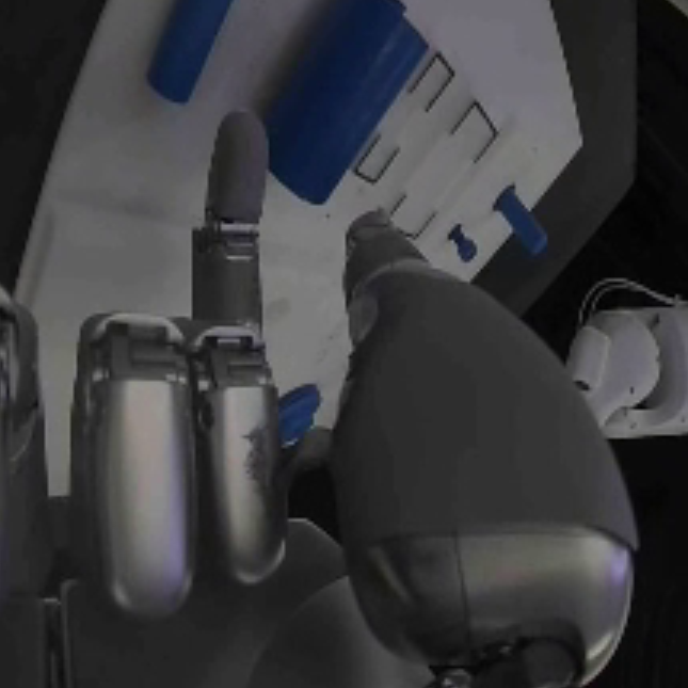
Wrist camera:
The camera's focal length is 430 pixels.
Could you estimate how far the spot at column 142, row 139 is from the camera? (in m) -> Approximately 0.122 m
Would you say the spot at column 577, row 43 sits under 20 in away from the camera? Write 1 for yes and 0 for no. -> 1
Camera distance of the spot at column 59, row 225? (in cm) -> Approximately 12.0 cm
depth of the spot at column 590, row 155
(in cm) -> Approximately 39.9 cm
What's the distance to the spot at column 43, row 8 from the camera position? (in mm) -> Approximately 79 mm
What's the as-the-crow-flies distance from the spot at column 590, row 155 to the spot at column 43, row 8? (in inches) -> Approximately 18.7 in
